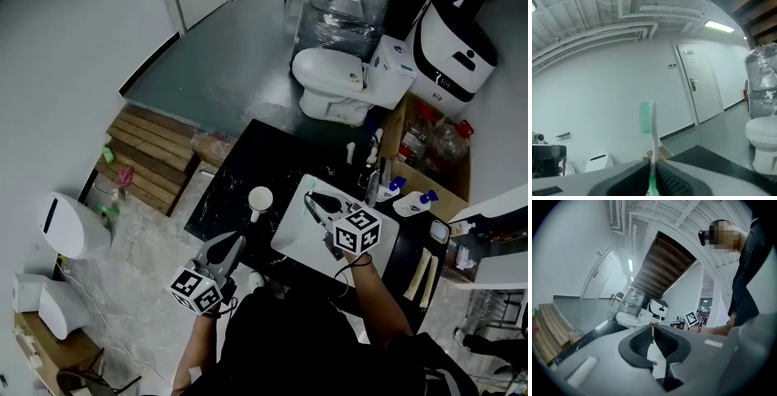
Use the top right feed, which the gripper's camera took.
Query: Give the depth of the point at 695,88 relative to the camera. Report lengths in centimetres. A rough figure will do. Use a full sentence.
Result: Looking through the camera, the point at 695,88 is about 234cm away.
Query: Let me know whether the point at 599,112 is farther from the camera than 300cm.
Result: No
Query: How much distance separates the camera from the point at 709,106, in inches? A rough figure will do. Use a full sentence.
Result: Relative to the camera, the point at 709,106 sits at a depth of 96in.
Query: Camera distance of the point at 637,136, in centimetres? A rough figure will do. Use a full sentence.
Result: The z-distance from the camera to the point at 637,136 is 186cm.
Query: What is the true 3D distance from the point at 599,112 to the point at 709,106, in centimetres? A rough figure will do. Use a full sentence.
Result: The distance separating the point at 599,112 and the point at 709,106 is roughly 259cm.
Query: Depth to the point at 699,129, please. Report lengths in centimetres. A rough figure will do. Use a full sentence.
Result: The distance from the camera to the point at 699,129 is 202cm.
